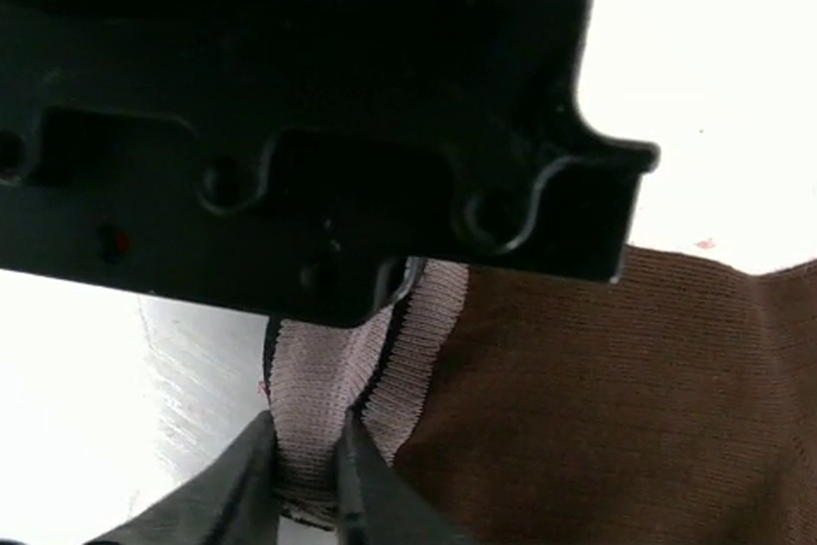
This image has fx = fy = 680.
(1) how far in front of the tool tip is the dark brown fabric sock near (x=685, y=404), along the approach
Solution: Something like 10mm.
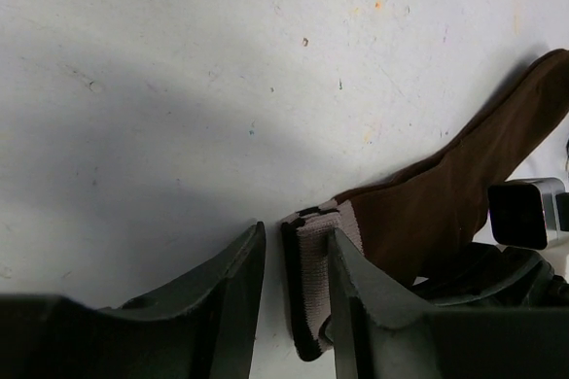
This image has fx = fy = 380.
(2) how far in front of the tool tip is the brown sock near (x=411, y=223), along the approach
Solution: Something like 44mm.
